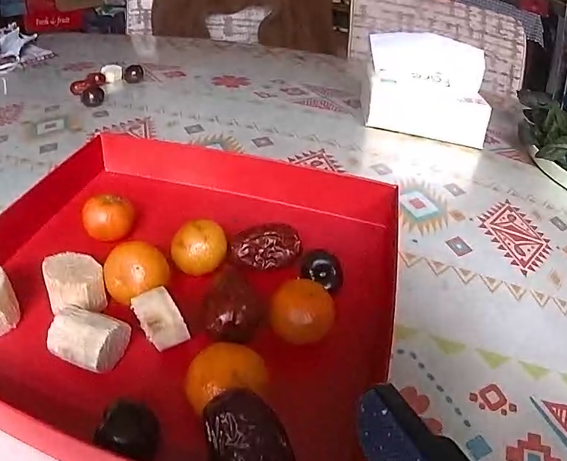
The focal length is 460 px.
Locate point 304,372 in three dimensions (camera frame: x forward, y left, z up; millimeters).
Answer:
(220, -12, -69)

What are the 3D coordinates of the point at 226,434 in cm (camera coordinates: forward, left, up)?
(15.3, 1.8, -7.3)

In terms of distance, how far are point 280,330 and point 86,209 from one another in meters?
0.14

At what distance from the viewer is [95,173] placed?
1.132 feet

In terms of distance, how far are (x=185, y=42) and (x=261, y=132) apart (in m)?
0.41

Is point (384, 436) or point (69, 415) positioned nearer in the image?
point (384, 436)

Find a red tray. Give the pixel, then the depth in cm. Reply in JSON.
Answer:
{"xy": [240, 167], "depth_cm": 33.2}

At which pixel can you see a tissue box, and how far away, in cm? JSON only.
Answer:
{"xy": [425, 99], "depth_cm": 45.8}

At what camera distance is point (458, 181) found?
416 millimetres

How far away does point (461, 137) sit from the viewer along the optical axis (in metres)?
0.47

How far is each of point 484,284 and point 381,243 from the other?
8.0cm

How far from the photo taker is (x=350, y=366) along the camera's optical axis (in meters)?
0.23

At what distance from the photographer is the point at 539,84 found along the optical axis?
11.384ft

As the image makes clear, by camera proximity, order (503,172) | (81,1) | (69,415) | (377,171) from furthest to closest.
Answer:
(81,1)
(503,172)
(377,171)
(69,415)

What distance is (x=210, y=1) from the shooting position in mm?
917

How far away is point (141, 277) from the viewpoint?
22.4 centimetres

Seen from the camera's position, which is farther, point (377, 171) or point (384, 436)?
point (377, 171)

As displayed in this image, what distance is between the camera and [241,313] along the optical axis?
0.22 m

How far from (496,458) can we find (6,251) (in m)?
0.31
